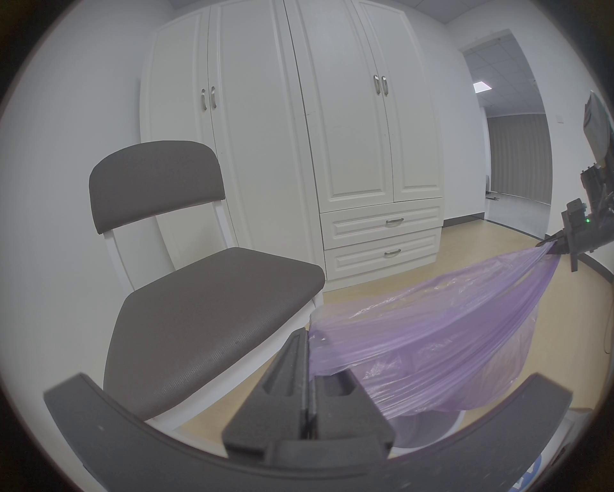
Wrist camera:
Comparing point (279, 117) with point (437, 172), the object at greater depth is point (437, 172).
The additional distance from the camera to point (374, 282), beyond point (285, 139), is 306mm.
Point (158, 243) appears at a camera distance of 723mm.
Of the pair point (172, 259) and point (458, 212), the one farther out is point (458, 212).
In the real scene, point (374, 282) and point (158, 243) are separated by 1258mm, point to point.
